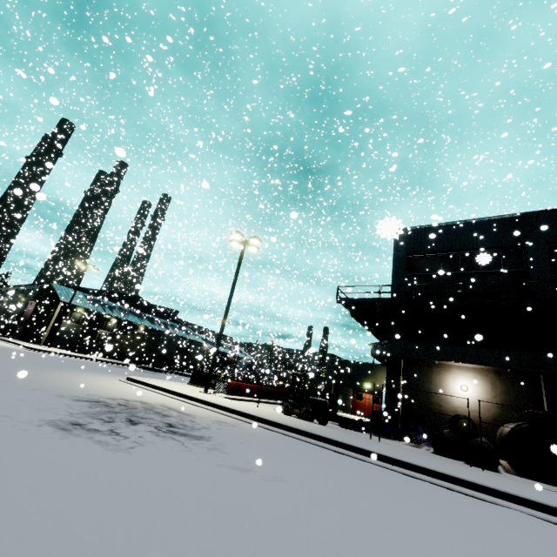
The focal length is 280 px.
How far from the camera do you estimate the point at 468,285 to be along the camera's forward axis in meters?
18.8

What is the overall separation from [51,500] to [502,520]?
751 cm

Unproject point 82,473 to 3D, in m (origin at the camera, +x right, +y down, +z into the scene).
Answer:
(-2.57, 2.56, 3.65)

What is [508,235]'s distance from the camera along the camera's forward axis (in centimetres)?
1873

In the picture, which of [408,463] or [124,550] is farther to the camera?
[408,463]

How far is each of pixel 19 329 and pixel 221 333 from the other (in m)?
39.0

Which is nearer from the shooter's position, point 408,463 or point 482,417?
point 408,463

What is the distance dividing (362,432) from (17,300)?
53137mm

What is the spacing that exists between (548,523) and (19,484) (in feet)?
30.5

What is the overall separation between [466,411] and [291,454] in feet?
47.8

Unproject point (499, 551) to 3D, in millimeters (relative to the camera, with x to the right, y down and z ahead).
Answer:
(3129, 3869, 3949)

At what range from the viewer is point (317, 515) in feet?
12.7

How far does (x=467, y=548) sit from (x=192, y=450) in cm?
473

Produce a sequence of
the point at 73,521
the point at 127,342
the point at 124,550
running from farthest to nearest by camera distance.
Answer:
1. the point at 127,342
2. the point at 73,521
3. the point at 124,550

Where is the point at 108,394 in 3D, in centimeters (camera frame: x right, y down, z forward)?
(-630, 430, 1031)

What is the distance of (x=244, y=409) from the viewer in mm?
12078

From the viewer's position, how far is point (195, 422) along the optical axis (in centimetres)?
852

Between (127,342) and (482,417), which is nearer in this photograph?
(482,417)

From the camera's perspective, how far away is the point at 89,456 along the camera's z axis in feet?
14.0

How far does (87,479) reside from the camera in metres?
3.53

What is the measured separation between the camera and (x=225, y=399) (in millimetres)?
14523

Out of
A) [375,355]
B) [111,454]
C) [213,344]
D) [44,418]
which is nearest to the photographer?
[111,454]
